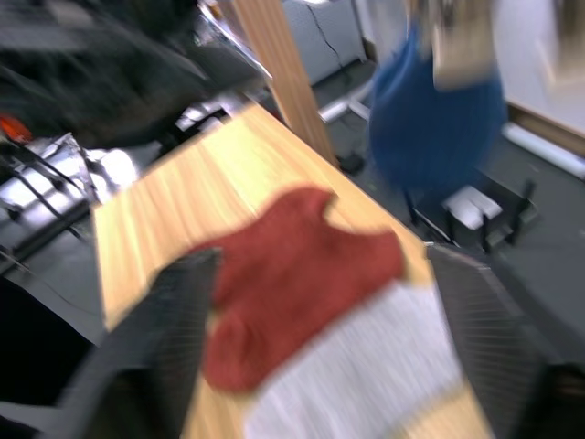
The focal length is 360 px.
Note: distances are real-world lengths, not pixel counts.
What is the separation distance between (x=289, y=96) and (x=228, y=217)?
6.74 inches

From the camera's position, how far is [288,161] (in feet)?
1.406

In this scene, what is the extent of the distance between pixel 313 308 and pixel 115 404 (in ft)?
0.750

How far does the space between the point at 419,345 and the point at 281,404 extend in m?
0.100

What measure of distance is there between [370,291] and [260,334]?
92 mm

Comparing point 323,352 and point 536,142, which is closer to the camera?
point 323,352

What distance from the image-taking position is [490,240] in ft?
3.016

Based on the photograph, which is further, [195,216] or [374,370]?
[195,216]

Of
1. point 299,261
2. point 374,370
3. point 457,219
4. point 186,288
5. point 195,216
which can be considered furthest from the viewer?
point 457,219

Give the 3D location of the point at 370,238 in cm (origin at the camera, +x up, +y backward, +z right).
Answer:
(-1.7, -30.2, 6.5)

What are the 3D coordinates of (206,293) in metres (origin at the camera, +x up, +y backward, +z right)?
(-0.020, -0.096, -0.023)

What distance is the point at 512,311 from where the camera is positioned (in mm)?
65

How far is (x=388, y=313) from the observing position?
25.5 cm

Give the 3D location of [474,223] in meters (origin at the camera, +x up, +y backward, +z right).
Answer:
(-0.015, -0.947, 0.483)

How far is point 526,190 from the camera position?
81.4 cm

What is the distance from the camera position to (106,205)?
499 millimetres

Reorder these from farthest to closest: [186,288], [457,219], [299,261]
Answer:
[457,219] > [299,261] > [186,288]

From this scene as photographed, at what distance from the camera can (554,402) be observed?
6.1cm

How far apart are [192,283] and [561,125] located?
3.953 ft

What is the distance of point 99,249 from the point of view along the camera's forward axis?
0.450 m

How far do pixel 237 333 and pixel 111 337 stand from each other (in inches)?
8.84

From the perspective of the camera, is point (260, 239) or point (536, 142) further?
point (536, 142)

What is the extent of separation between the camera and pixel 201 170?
1.551 ft
